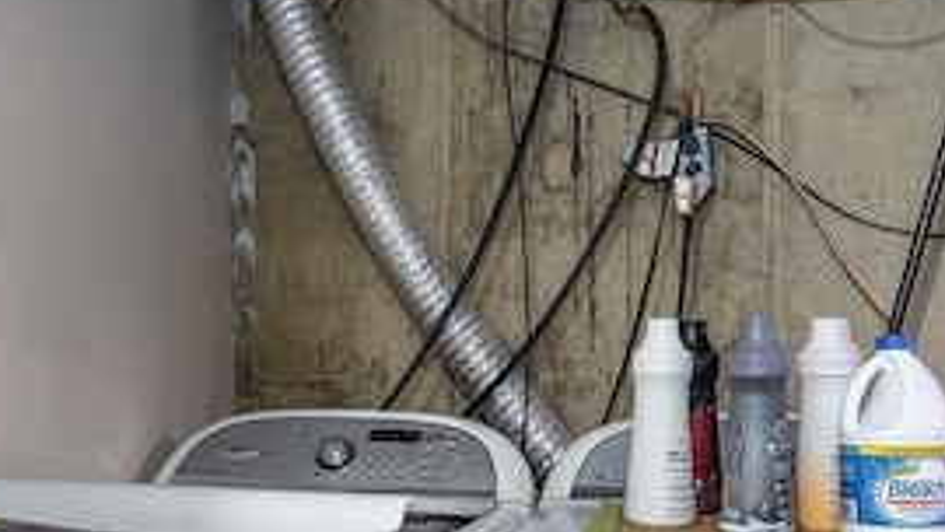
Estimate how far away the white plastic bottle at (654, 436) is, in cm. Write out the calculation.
Endpoints: (659, 317), (658, 529)
Real size: about 27.5 cm
Size in pixels = sqrt((659 - 658)^2 + (529 - 317)^2) = 212 px
Focal length: about 1110 px
Distance from the camera = focal length * real size / size in pixels = 1110 * 27.5 / 212 = 144.0 cm
